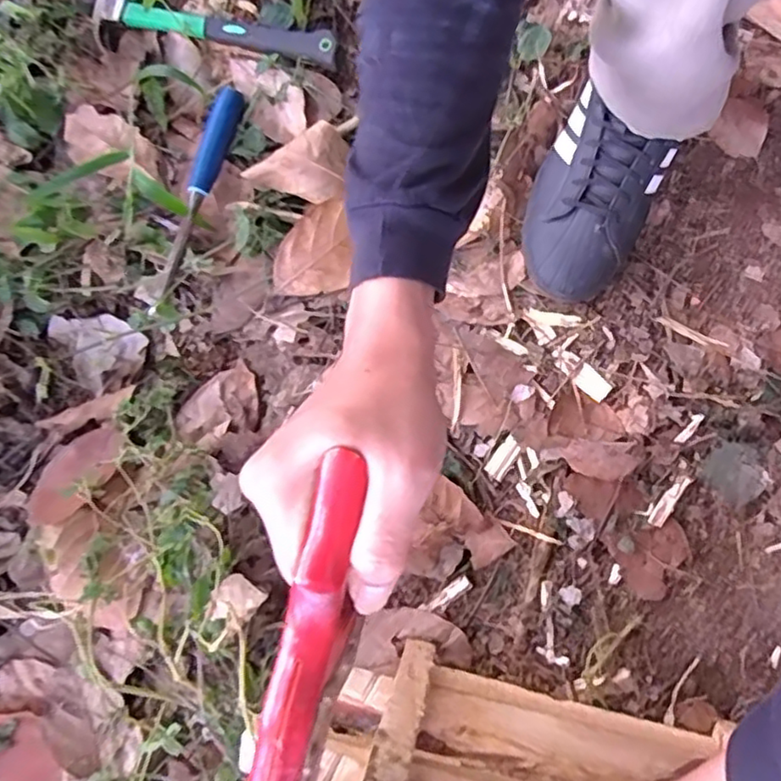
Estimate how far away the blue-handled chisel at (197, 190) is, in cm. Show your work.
Edge pixels: (233, 87), (162, 299)
Actual span ≈ 20.5 cm
Span in pixels = √((233 - 162)² + (299 - 87)²) = 224 px
Focal length ≈ 650 px
Distance = focal length × actual span / span in pixels = 650 × 20.5 / 224 = 59.5 cm
